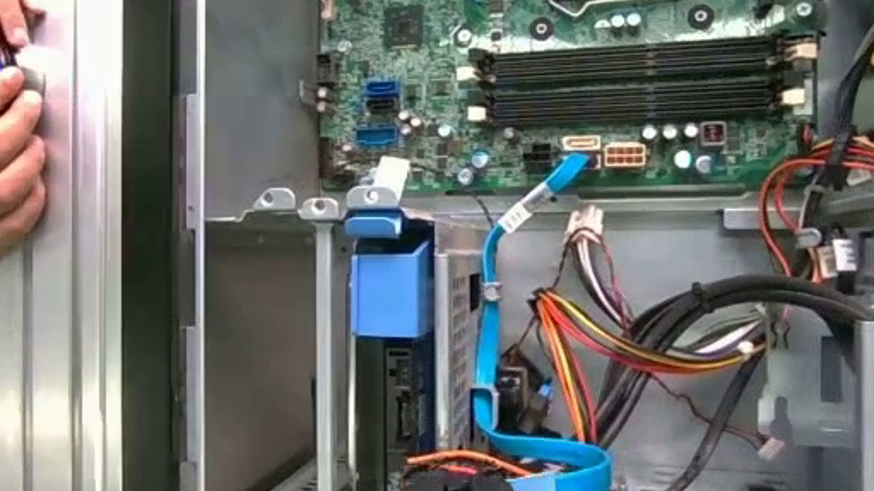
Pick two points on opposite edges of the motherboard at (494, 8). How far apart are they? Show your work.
Physical size ≈ 24.8 cm
Endpoints: (320, 8), (816, 8)
Size in the image = 816 - 320 = 496 px
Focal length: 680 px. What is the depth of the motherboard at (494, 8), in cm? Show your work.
Distance = focal length · physical size / size in the image = 680 · 24.8 / 496 = 34.0 cm
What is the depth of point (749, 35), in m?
0.322
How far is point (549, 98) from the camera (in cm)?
34.1
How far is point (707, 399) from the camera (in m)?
0.337
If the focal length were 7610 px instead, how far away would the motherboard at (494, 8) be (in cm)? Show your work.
Distance = focal length · physical size / size in the image = 7610 · 24.8 / 496 = 380.5 cm
